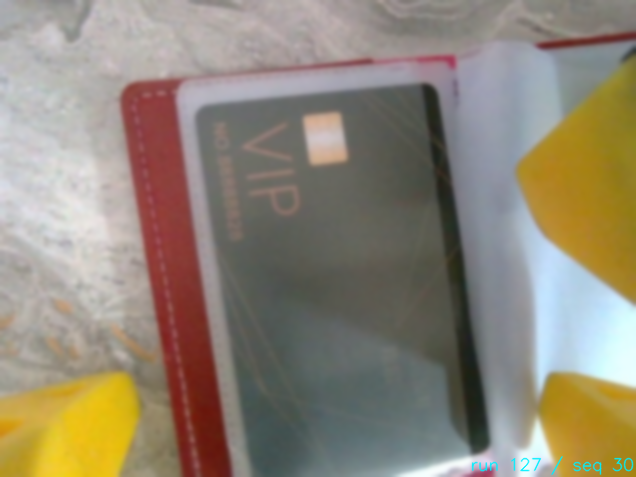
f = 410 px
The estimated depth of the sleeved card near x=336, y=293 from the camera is 88 mm.
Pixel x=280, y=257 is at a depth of 88 mm.
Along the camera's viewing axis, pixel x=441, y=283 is 90 mm out.
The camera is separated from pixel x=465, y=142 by 90 mm.
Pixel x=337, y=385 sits 87 mm from the camera.
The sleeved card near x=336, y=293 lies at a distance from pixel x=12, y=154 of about 81 mm.
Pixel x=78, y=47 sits 98 mm from the camera.
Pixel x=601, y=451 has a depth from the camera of 71 mm.
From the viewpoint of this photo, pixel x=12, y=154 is 96 mm away.
